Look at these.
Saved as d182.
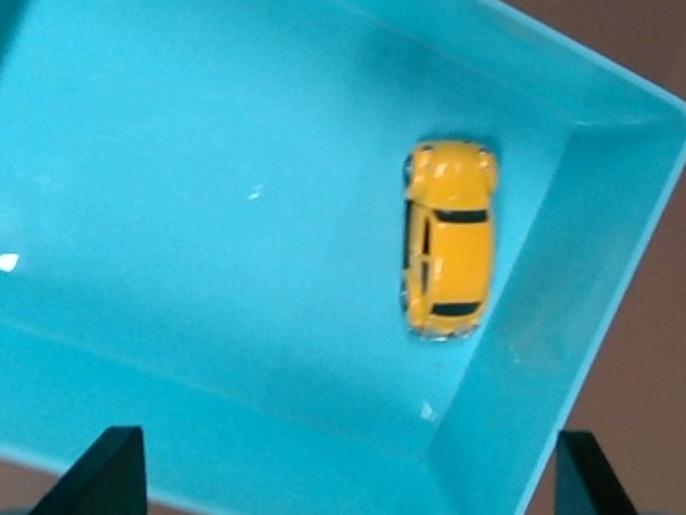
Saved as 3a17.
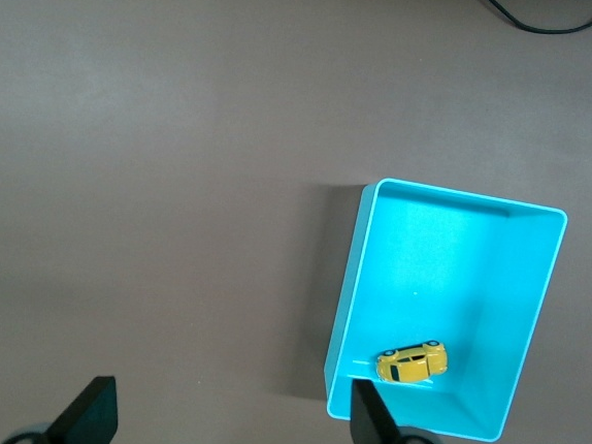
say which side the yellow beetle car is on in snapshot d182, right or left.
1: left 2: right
2: right
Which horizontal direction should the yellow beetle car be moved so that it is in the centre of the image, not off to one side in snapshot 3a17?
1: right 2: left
2: left
